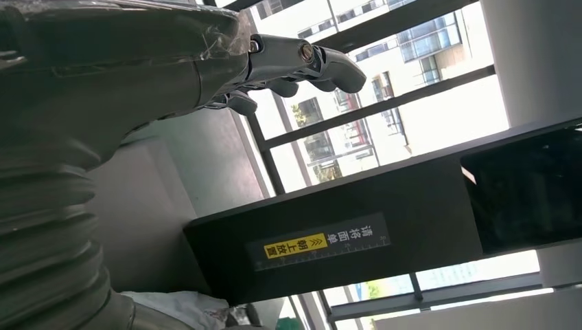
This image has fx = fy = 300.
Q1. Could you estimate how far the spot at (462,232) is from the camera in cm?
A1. 37.9 cm

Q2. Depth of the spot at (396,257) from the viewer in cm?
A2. 40.6 cm

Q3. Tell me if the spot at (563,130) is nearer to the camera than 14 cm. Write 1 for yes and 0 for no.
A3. 0

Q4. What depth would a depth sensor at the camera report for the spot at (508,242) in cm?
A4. 36.9 cm

